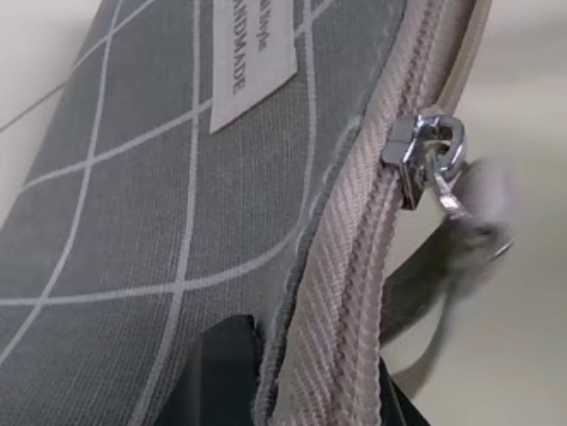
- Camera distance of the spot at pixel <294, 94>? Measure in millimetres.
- 121 millimetres
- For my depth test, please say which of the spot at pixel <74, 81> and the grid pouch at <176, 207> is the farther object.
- the spot at pixel <74, 81>
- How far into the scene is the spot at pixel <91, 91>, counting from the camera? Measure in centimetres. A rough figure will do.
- 18 centimetres
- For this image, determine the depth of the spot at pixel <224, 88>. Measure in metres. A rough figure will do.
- 0.14 metres
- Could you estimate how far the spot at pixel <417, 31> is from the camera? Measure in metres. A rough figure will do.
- 0.10 metres
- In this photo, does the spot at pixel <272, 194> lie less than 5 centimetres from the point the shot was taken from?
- no
